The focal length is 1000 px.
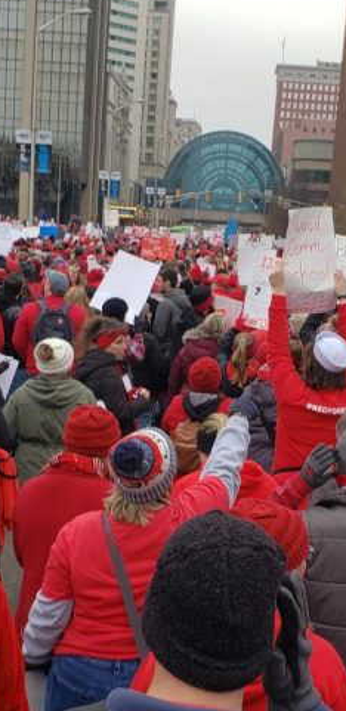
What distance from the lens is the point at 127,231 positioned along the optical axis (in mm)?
34536

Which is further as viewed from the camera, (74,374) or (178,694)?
(74,374)

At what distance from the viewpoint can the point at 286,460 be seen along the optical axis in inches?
210

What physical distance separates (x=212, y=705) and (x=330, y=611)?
197 cm

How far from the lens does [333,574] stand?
3.40 metres

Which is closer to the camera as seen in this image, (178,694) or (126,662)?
(178,694)

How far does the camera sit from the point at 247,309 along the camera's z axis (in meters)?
8.76

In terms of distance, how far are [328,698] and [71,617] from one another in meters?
1.01

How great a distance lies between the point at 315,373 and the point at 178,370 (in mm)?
3397

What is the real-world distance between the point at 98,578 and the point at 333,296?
342 centimetres

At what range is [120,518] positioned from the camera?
3.18 m

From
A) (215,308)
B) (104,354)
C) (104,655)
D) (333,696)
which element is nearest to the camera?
(333,696)

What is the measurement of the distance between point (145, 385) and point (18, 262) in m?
5.64

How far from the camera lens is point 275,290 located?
5357mm

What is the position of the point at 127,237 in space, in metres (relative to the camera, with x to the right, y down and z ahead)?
(-1.38, -3.59, 31.26)

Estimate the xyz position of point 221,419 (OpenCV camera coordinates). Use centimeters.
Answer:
(23, 31, 481)

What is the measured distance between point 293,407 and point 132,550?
221 cm

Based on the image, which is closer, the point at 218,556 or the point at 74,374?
the point at 218,556

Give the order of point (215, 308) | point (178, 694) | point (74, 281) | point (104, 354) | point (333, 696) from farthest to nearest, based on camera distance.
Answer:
point (74, 281), point (215, 308), point (104, 354), point (333, 696), point (178, 694)

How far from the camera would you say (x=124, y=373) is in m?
7.50

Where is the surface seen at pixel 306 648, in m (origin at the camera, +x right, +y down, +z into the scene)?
(0.24, 0.53, 1.76)

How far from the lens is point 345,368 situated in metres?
5.08

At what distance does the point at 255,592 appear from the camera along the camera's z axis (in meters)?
1.60
